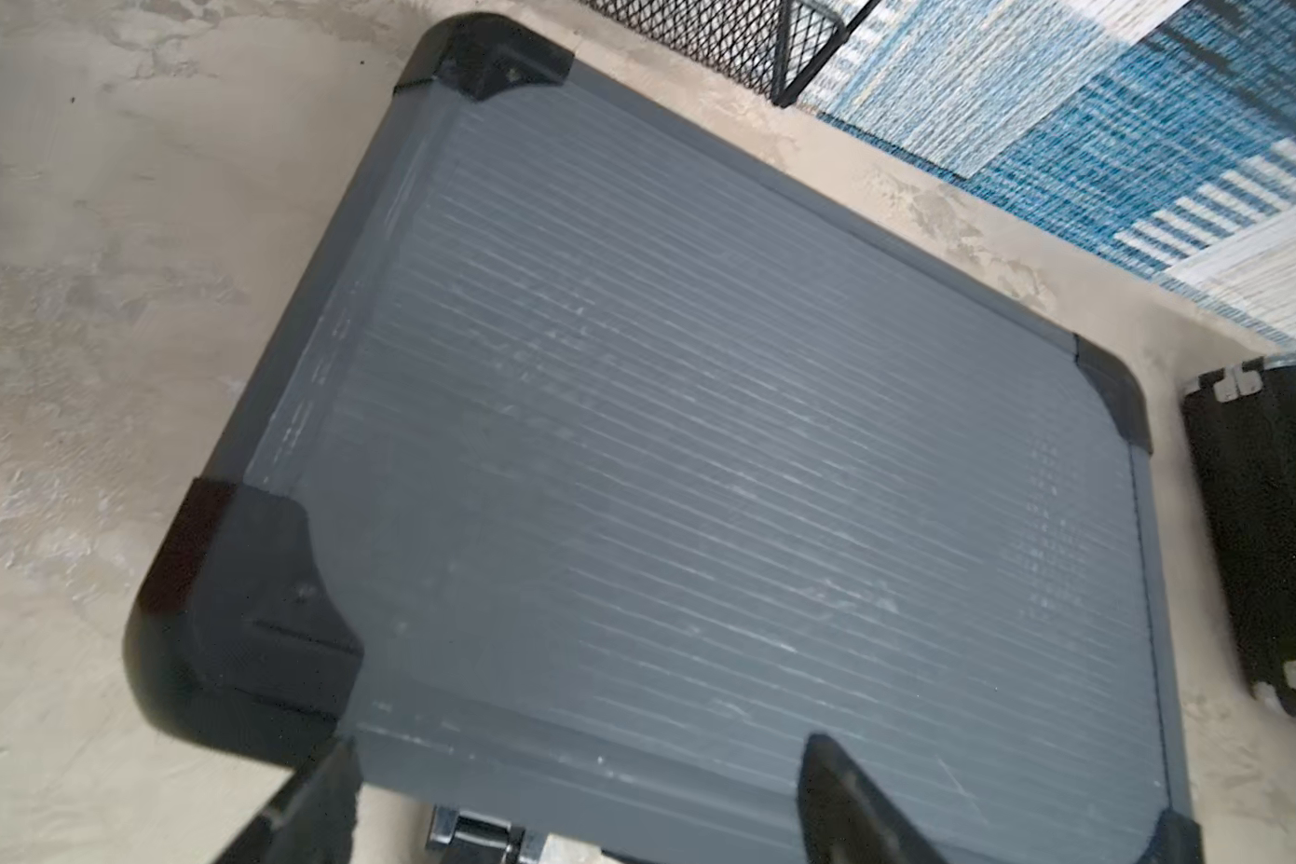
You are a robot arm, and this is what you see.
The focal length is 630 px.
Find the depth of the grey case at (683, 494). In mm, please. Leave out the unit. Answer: 170
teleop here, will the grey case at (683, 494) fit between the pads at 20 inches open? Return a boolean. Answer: true
